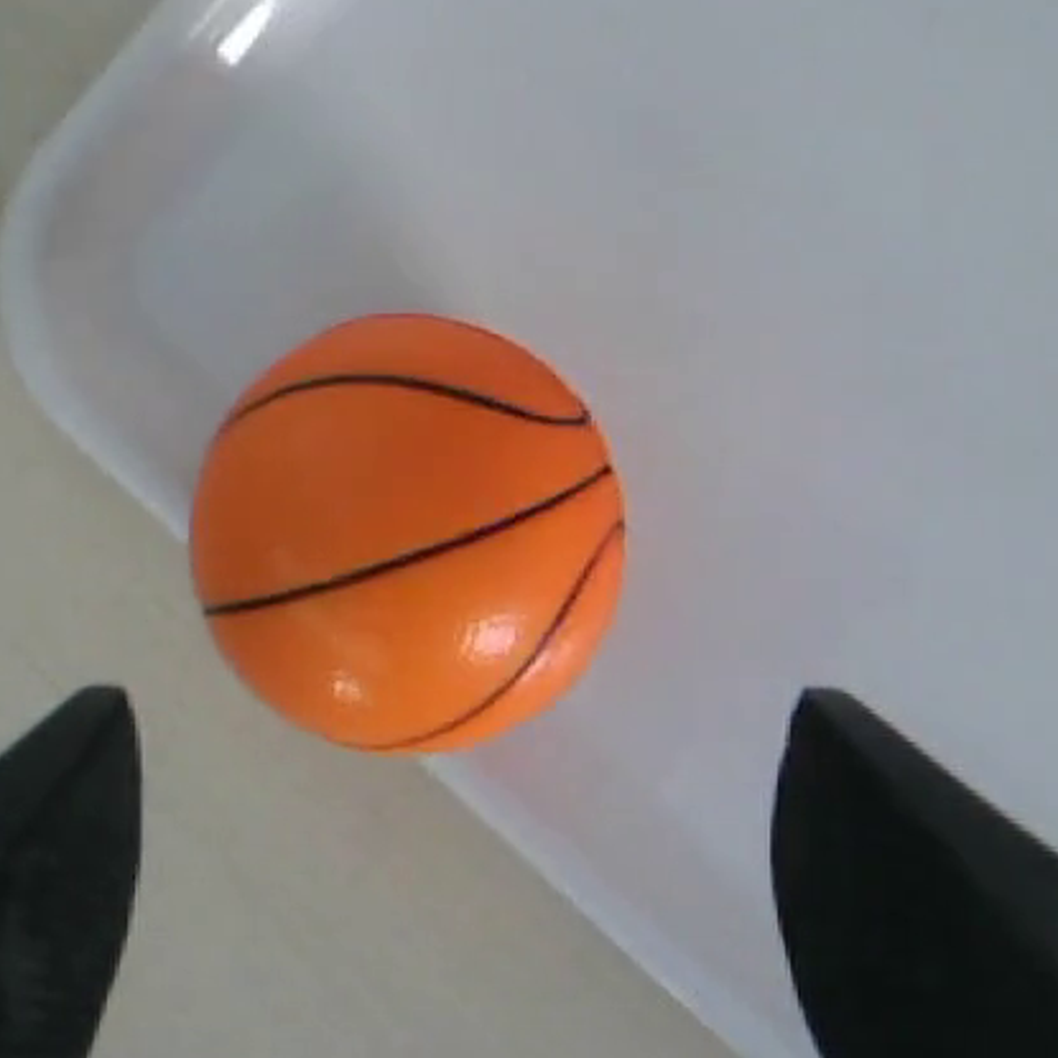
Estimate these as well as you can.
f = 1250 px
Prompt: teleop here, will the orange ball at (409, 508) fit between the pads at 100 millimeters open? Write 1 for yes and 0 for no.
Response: 1

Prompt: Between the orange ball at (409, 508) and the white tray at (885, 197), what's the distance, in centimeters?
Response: Best guess: 9.7 centimeters.

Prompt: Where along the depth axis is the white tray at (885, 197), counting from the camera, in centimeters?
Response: It's roughly 19.2 centimeters from the lens.

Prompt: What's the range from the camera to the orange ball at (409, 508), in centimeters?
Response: Estimated at 14.3 centimeters.

